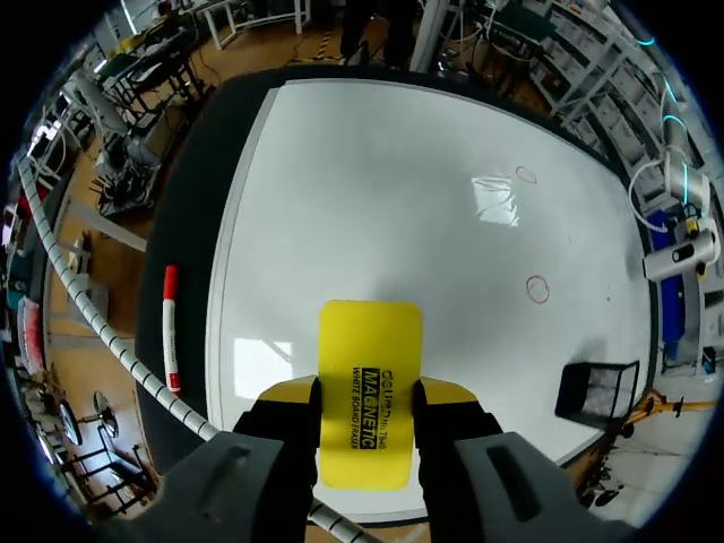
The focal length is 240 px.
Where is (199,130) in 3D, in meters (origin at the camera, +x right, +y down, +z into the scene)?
(-0.261, -0.227, 0.247)

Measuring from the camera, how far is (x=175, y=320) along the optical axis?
7.65 inches

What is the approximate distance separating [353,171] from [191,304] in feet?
0.737

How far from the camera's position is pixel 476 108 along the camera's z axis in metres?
0.288

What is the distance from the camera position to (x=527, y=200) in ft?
0.838

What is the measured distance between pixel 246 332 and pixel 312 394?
0.138 m

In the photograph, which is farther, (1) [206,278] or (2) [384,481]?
(1) [206,278]

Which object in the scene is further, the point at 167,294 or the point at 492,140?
the point at 492,140

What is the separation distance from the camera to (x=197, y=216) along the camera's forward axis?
0.717 feet

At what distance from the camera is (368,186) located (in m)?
0.236

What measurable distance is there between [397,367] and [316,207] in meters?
0.176

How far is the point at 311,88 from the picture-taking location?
26.7 centimetres

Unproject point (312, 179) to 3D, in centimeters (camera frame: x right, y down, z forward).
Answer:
(-5.8, -10.3, 23.2)

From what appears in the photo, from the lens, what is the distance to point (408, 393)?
0.103 metres

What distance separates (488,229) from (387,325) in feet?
0.638

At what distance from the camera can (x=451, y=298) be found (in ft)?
0.718

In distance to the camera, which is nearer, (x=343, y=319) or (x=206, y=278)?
(x=343, y=319)

